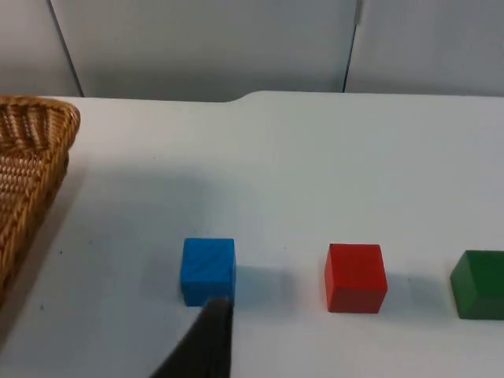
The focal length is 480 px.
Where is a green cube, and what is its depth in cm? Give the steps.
Location: (483, 283)
Endpoints: (476, 250), (476, 319)
Span in pixels = 319 − 250 = 69 px
Real span ≈ 6.3 cm
Depth = focal length × real span / span in pixels = 480 × 6.3 / 69 = 43.8 cm
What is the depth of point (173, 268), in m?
0.485
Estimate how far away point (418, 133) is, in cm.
61.4
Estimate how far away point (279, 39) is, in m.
0.633
